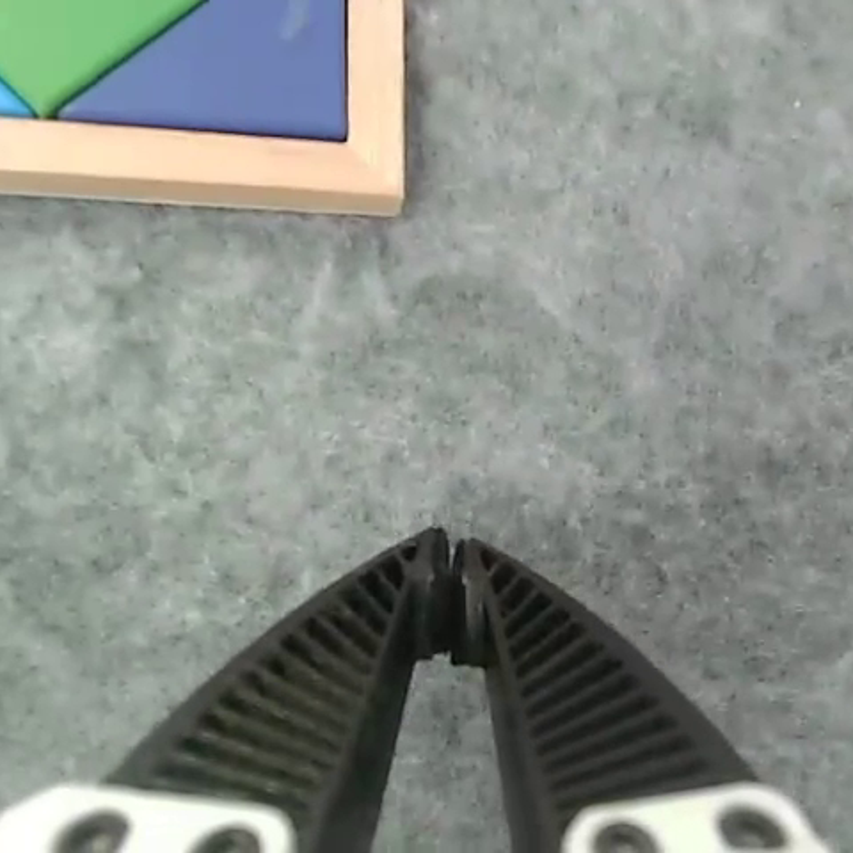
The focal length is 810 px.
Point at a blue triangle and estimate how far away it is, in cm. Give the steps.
Location: (247, 66)
Opposite edges: (112, 70), (345, 70)
Apparent size = 345 − 112 = 233 px
Real size ≈ 4.3 cm
Distance = focal length × real size ÷ apparent size = 810 × 4.3 ÷ 233 = 14.9 cm
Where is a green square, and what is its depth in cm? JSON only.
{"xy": [50, 48], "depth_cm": 14.8}
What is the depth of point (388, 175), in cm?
15.6
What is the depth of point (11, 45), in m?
0.147
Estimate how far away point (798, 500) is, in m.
0.167
